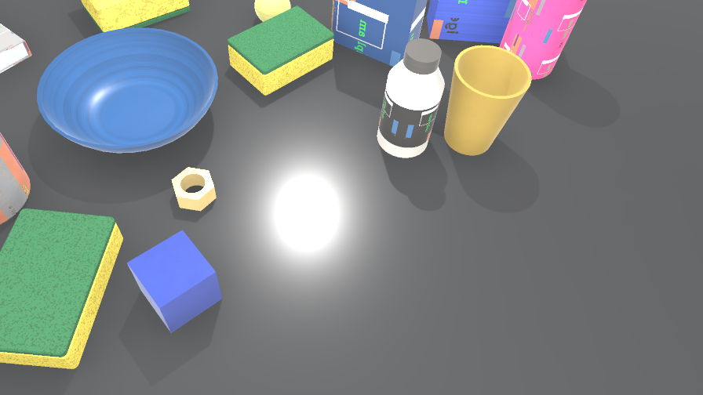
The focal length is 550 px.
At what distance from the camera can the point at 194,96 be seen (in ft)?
1.77

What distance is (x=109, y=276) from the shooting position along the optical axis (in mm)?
433

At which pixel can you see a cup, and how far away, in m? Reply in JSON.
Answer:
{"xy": [478, 108], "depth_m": 0.481}

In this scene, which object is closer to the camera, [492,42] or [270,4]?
[270,4]

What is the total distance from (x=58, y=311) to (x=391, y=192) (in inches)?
11.10

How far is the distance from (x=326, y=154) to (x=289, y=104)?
7.4 centimetres

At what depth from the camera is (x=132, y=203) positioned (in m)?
0.48

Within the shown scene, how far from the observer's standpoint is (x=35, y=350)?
0.37 meters

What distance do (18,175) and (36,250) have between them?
79 millimetres

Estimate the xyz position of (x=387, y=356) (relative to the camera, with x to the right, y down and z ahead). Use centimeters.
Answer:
(2.8, 12.0, 41.8)

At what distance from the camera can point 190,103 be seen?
21.17 inches

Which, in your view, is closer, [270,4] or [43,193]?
[43,193]

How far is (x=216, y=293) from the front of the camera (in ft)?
1.38

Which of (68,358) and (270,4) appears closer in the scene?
(68,358)

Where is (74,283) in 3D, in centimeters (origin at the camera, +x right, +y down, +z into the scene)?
(-19.8, 6.2, 39.7)

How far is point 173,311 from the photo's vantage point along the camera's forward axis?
394mm

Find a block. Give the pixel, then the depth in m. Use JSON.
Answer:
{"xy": [176, 280], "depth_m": 0.391}

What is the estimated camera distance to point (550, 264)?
1.566ft

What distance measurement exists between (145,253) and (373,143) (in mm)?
239

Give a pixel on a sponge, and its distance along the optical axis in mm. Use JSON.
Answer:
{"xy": [53, 284], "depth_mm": 395}
